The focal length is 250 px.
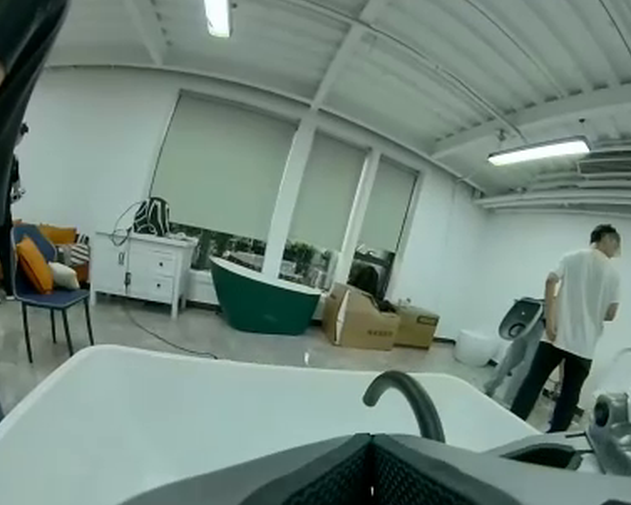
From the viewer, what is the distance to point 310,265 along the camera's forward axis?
130.71 inches

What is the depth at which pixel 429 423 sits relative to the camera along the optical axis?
17.6cm

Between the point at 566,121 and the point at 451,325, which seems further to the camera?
the point at 451,325

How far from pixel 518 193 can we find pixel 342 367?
328.5cm

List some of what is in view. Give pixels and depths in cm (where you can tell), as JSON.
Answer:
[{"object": "white cabinet", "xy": [146, 263], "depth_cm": 230.6}, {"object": "blue chair", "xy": [52, 306]}, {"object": "dark green tub", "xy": [263, 291], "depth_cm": 241.3}]

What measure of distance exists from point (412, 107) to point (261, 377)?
10.016ft

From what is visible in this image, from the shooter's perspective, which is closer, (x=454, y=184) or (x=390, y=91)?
(x=390, y=91)

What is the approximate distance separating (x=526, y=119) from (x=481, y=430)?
259.8 cm

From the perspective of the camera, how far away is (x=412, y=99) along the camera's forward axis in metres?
2.49

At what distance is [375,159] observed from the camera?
3277 millimetres

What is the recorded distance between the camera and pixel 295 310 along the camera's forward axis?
2.56 meters

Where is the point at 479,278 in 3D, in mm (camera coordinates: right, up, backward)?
(2627, -322, -3519)

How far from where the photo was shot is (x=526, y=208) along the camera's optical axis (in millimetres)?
2942

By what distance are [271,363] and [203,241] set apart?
1.81 m

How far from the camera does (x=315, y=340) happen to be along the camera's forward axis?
8.544 ft

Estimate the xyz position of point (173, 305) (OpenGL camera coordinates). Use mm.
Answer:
(-1434, -466, -2397)

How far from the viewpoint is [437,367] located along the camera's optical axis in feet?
8.09

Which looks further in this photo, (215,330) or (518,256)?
(518,256)
